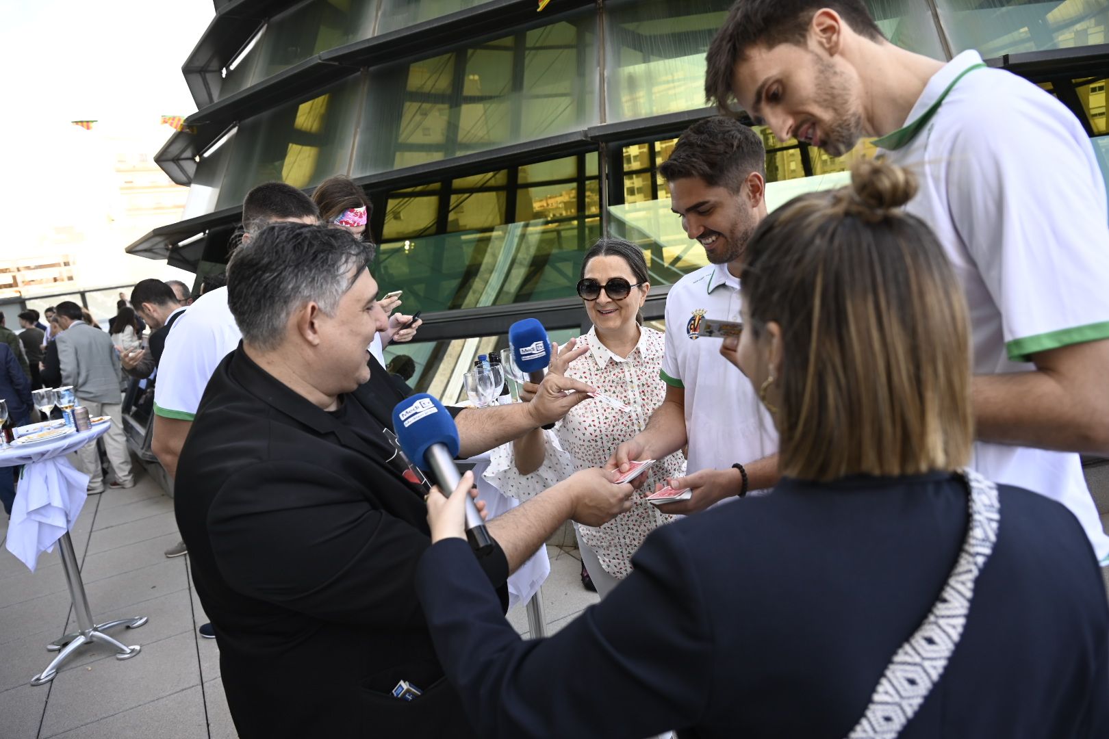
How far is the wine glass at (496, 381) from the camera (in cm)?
439.5
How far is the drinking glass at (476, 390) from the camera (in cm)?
444.1
